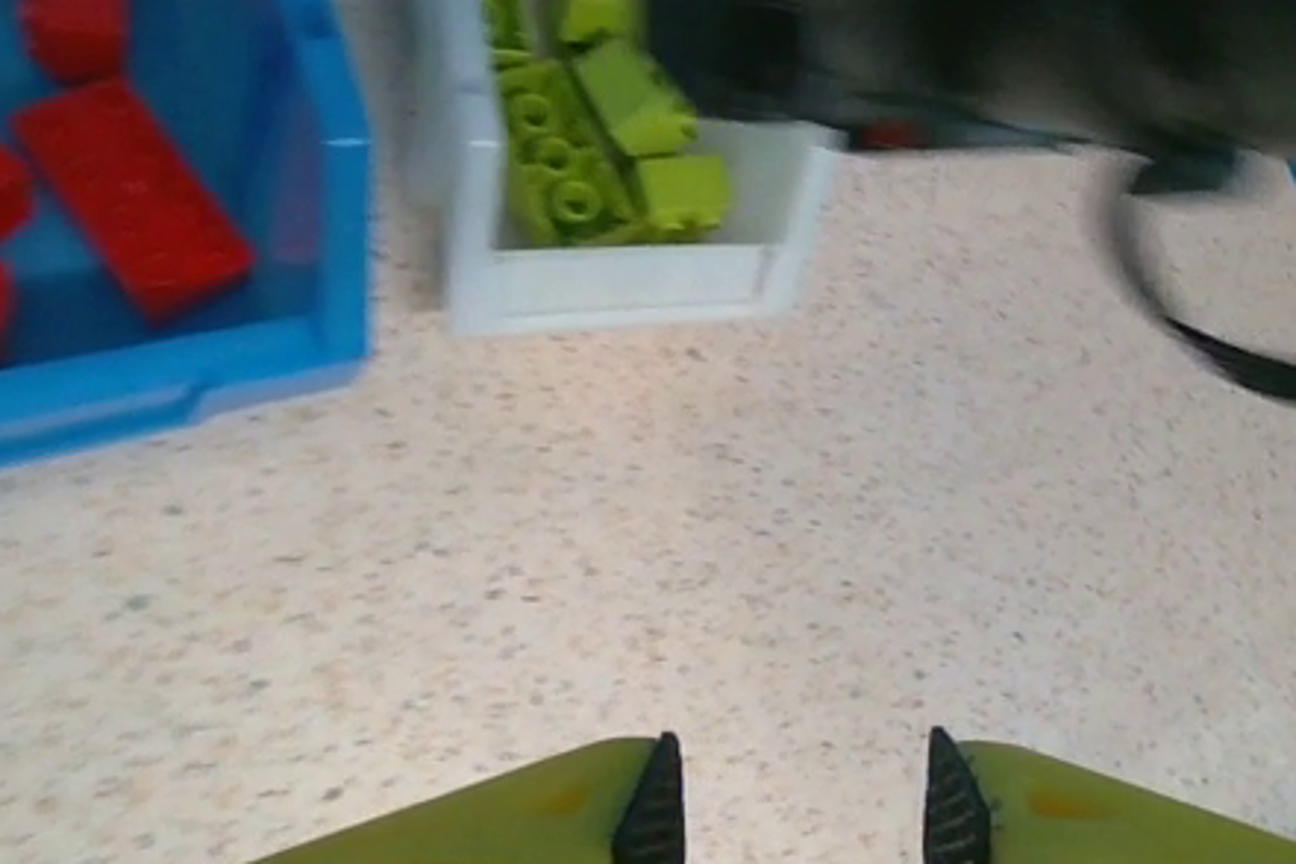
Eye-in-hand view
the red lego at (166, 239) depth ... 313 millimetres.
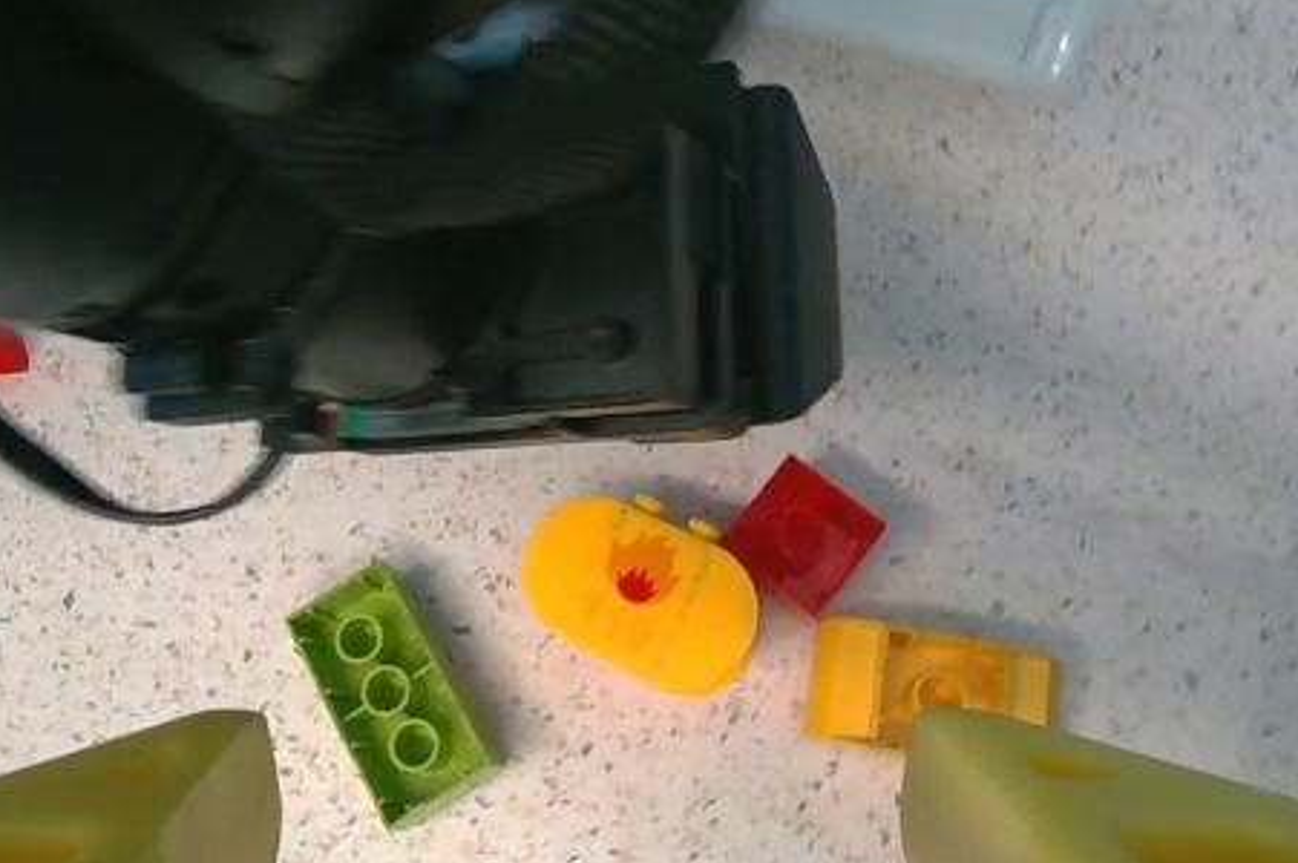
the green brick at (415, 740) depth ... 298 millimetres.
